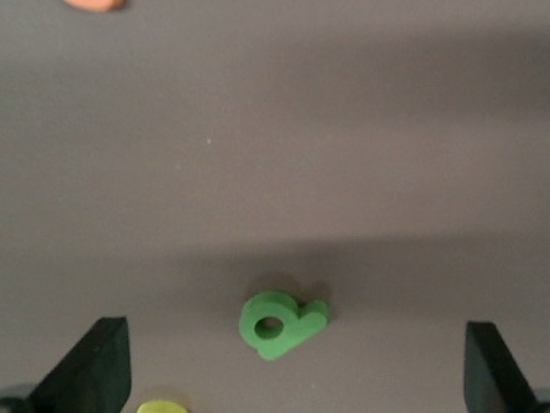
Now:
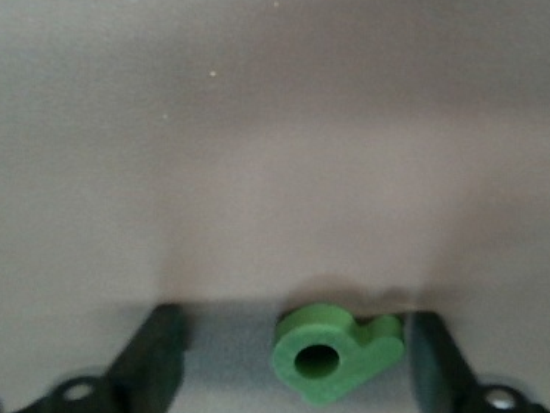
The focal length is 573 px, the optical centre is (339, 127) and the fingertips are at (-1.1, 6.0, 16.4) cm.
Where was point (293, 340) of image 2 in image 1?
[253, 313]
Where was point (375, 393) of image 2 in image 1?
[308, 350]
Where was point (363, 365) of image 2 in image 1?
[299, 331]
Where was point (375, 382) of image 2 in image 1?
[308, 343]
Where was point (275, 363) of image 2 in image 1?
[240, 328]
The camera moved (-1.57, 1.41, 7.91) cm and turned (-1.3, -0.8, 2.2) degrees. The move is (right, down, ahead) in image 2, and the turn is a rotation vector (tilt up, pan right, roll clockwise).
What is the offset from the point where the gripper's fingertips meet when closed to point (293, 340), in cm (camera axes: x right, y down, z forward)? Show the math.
Match in image 1: (253, 313)
Lens distortion: small
Corrected for the turn = (253, 313) rotated by (1.3, 0.8, -2.2) degrees = (269, 301)
Shift in y = 301 − 340 = -39 px
Pixels from centre = 301 − 127 = 174 px
Depth = (focal length × move down − pixels from centre × move ahead) ÷ shift = (573 × 1.41 − 174 × 7.91) ÷ (-39) = (807.93 − 1376.34) ÷ (-39) = -568.41 ÷ (-39) = 14.6 cm
Right of the camera = (x − centre x) × depth ÷ focal length = (293 − 339) × 14.6 ÷ 573 = -1.2 cm
Down from the camera = (y − centre y) × depth ÷ focal length = (340 − 127) × 14.6 ÷ 573 = 5.4 cm
Offset = (right, down, depth) − fingertips = (-1.2, 5.4, 14.6) − (-1.1, 6.0, 16.4) = (-0.1, -0.6, -1.8) cm
Would closing now pinch that exact spot? yes
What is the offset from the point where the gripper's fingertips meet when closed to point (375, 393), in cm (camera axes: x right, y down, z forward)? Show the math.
Match in image 1: (308, 350)
Lens distortion: small
Corrected for the turn = (308, 350) rotated by (1.3, 0.8, -2.2) degrees = (325, 336)
Shift in y = 336 − 393 = -57 px
Pixels from centre = 336 − 127 = 209 px
Depth = (focal length × move down − pixels from centre × move ahead) ÷ shift = (573 × 1.41 − 209 × 7.91) ÷ (-57) = (807.93 − 1653.19) ÷ (-57) = -845.26 ÷ (-57) = 14.8 cm
Right of the camera = (x − centre x) × depth ÷ focal length = (375 − 339) × 14.8 ÷ 573 = 0.9 cm
Down from the camera = (y − centre y) × depth ÷ focal length = (393 − 127) × 14.8 ÷ 573 = 6.9 cm
Offset = (right, down, depth) − fingertips = (0.9, 6.9, 14.8) − (-1.1, 6.0, 16.4) = (2.0, 0.9, -1.6) cm
Would closing now pinch that exact spot? yes
